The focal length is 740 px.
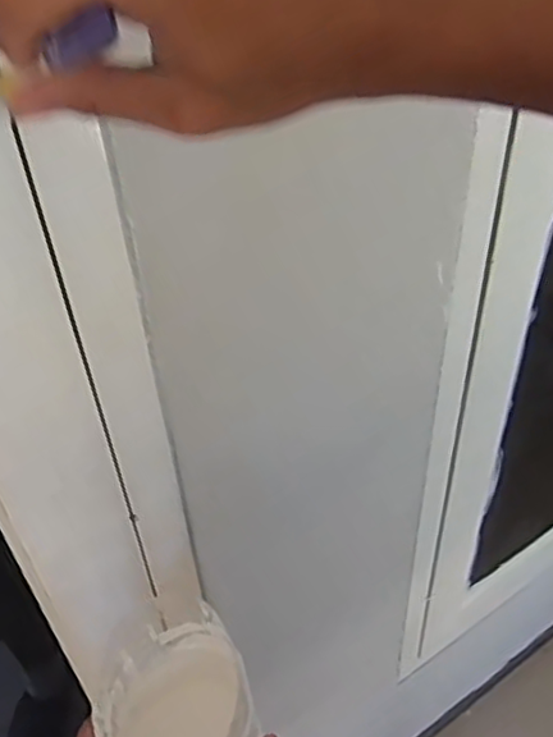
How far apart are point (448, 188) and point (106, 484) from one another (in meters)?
0.37

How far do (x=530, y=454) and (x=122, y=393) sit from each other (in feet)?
2.75

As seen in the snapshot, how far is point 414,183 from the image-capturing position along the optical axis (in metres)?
0.64

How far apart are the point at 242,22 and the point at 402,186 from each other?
1.453 feet

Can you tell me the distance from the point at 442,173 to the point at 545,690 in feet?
4.81

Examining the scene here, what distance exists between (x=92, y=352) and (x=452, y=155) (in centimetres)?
33.1

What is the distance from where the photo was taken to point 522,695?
1672 mm

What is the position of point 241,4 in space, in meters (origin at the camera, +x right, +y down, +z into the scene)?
(-0.011, -0.112, 0.223)

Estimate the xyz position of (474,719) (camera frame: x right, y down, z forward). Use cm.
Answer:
(43.9, 77.3, 164.3)

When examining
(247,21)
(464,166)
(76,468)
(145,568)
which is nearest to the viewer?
(247,21)

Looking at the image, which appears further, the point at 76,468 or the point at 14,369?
the point at 76,468

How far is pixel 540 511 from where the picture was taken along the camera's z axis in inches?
48.66

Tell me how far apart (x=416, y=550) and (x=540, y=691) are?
3.024 ft

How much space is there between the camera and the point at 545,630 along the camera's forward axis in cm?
167.1

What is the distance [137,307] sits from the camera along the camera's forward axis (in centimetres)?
48.5

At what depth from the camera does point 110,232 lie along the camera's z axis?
1.443ft

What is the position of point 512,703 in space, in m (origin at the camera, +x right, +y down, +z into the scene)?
(0.532, 0.749, 1.664)

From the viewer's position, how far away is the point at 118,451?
1.832 ft

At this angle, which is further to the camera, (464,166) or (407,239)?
(407,239)

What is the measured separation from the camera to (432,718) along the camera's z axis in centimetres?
162.6

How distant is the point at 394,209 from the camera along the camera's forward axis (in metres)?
0.67

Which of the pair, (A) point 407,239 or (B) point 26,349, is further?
(A) point 407,239

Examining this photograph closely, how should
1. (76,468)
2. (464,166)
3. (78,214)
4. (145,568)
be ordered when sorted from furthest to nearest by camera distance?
1. (145,568)
2. (464,166)
3. (76,468)
4. (78,214)
